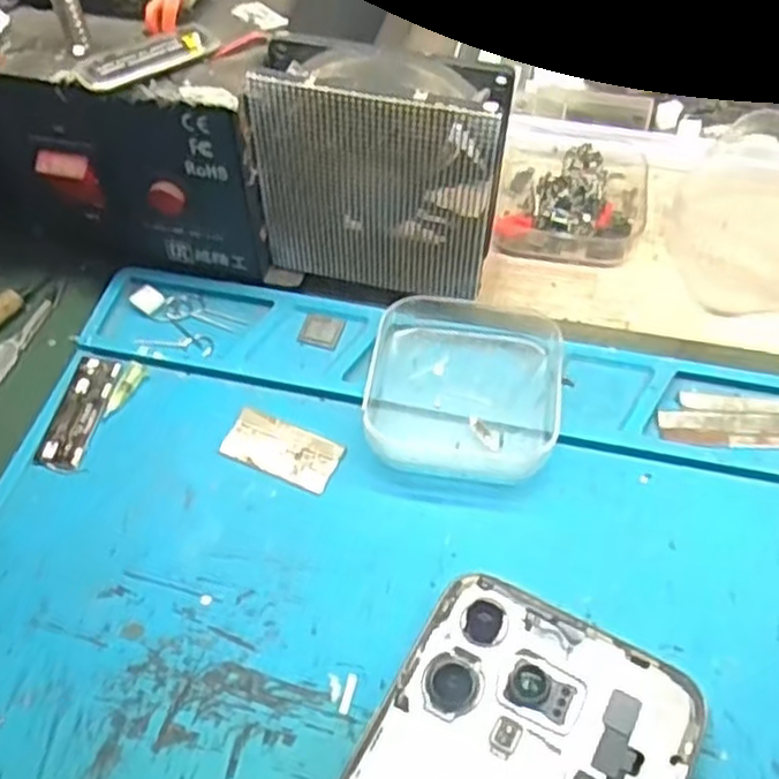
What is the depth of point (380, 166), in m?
0.261
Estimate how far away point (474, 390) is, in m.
0.264
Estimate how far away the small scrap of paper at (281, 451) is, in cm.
26.8
